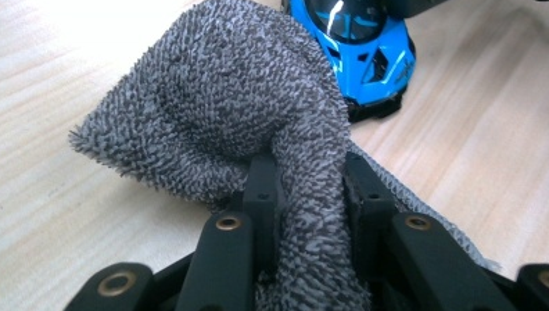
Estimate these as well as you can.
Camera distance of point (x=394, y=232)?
Approx. 6.5cm.
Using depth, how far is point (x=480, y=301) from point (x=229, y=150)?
Approx. 7.1cm.
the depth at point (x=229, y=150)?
Approx. 9.5cm.
